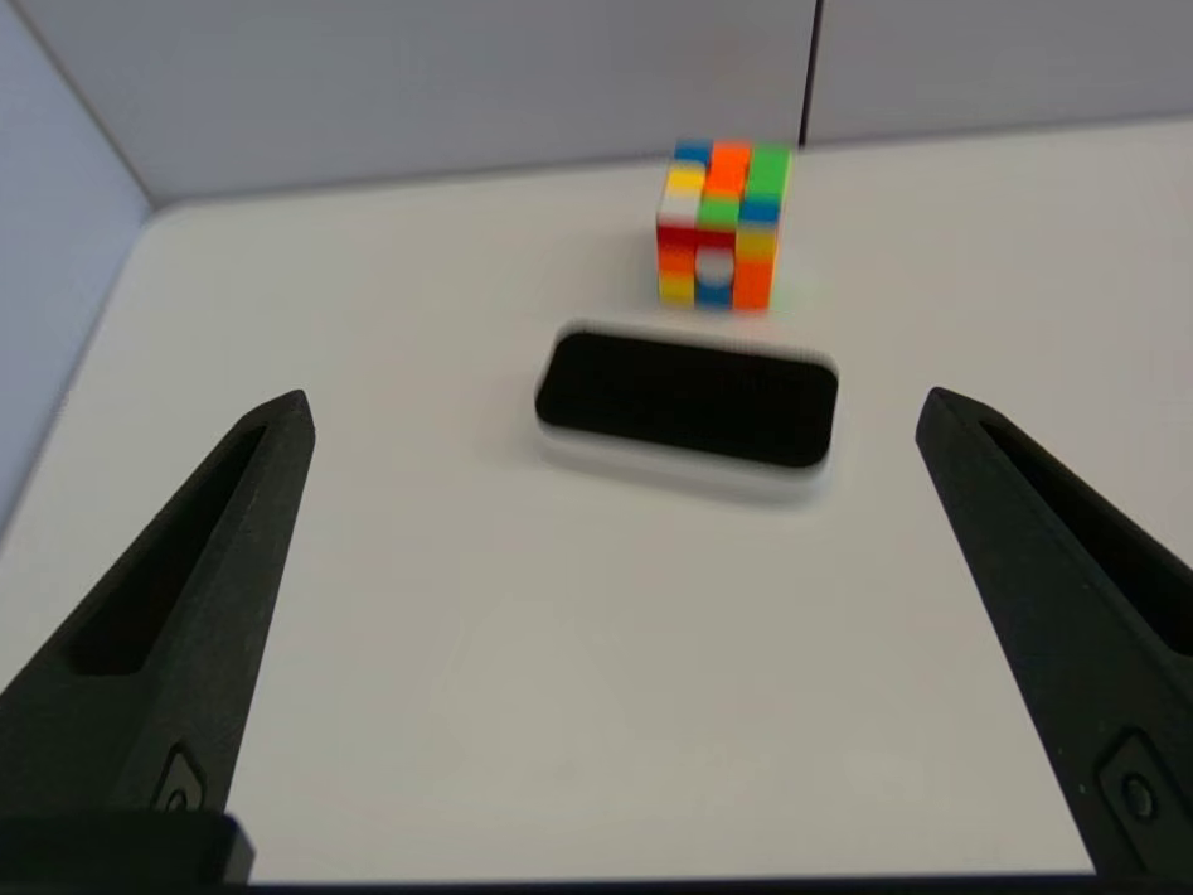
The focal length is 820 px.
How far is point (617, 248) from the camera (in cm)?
45.0
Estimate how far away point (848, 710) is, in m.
0.303
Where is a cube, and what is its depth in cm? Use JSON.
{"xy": [723, 223], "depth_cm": 37.0}
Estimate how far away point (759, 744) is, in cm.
30.1
